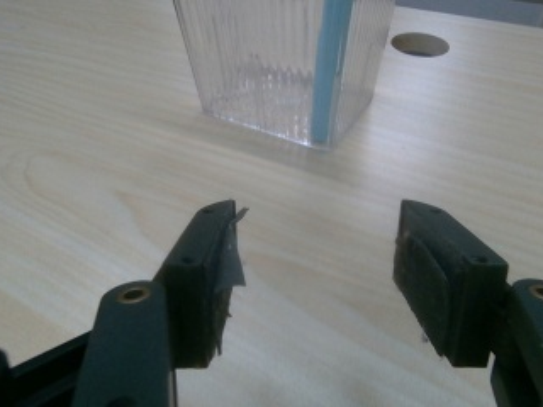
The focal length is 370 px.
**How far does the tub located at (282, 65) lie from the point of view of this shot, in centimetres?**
Approximately 20.5 centimetres

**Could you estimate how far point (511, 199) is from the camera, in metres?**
Approximately 0.183 metres

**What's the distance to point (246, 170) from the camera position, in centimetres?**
Approximately 21.2 centimetres

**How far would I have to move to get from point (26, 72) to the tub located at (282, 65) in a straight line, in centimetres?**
Approximately 23.3 centimetres

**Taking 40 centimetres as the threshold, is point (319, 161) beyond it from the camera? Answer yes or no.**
No

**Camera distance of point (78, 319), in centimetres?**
Approximately 15.7 centimetres

